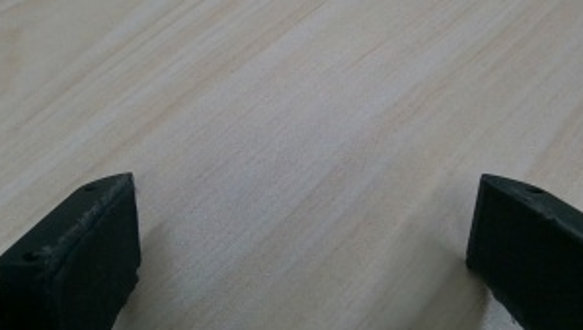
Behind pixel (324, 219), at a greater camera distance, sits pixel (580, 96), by 2.4 centimeters.
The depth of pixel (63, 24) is 13.9 centimeters.
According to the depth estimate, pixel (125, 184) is 8.4 centimeters from the camera.
